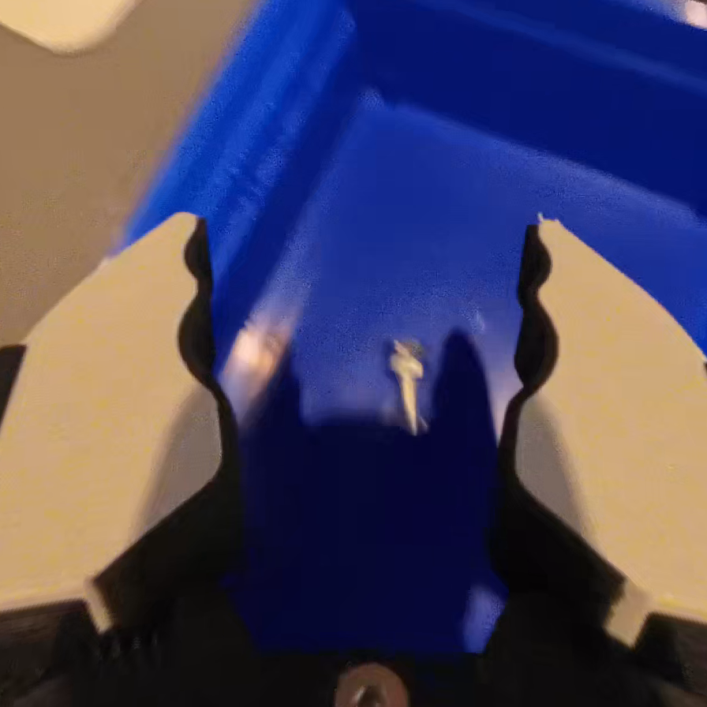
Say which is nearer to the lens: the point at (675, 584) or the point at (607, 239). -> point at (675, 584)
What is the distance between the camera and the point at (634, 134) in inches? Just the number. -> 9.7
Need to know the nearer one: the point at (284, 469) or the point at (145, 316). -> point at (145, 316)
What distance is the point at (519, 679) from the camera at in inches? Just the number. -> 2.2
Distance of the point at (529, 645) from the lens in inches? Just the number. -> 2.4
